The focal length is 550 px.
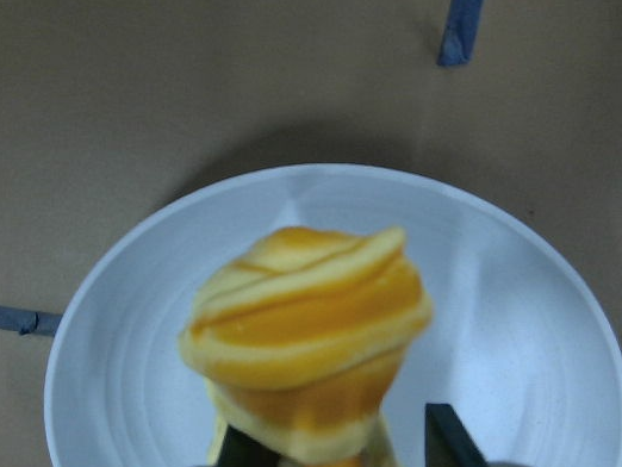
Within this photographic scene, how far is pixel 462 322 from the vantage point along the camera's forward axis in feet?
0.662

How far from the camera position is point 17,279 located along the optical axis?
209 millimetres

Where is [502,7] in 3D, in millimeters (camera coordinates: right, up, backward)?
(60, 71, -175)

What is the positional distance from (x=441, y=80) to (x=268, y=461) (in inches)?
5.01

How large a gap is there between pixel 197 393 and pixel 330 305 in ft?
0.388

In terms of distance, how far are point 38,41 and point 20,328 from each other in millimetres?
109

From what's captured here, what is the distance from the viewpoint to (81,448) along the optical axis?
20.4cm

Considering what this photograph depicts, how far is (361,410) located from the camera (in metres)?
0.122

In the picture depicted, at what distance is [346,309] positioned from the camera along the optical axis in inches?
4.65

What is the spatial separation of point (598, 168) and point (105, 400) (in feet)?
0.640

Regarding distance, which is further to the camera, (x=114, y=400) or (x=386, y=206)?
(x=114, y=400)

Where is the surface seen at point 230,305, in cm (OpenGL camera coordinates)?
(-1.8, -1.6, -12.1)

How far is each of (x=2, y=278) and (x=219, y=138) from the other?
102mm

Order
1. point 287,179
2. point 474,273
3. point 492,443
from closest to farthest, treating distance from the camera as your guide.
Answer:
point 287,179, point 474,273, point 492,443

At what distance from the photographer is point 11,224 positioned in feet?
0.666

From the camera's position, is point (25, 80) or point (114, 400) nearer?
point (25, 80)

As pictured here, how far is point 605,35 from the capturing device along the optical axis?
0.577 ft

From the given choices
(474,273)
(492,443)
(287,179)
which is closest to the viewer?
(287,179)

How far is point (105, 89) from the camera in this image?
0.614 ft

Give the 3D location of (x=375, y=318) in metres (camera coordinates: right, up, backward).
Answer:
(0.014, -0.018, -0.119)

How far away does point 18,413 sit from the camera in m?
0.227

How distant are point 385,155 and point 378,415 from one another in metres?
0.093
